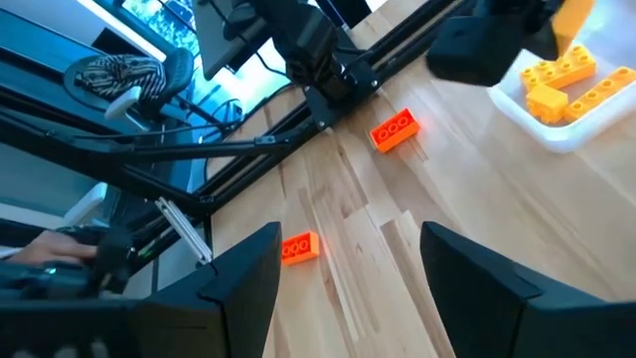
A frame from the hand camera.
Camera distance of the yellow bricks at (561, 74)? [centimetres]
35 cm
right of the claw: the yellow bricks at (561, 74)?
yep
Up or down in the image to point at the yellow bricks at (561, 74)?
up
